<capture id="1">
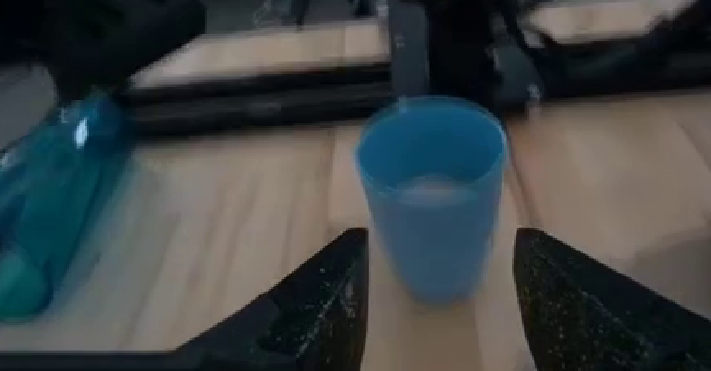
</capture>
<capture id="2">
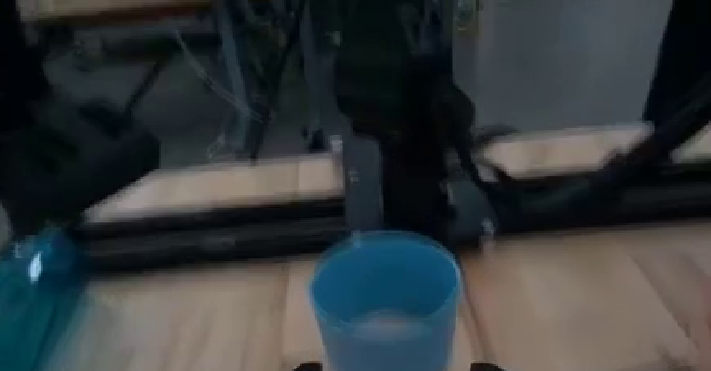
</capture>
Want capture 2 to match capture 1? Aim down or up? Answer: down
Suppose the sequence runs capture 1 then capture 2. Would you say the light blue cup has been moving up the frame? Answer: no
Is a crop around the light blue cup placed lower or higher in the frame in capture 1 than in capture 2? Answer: higher
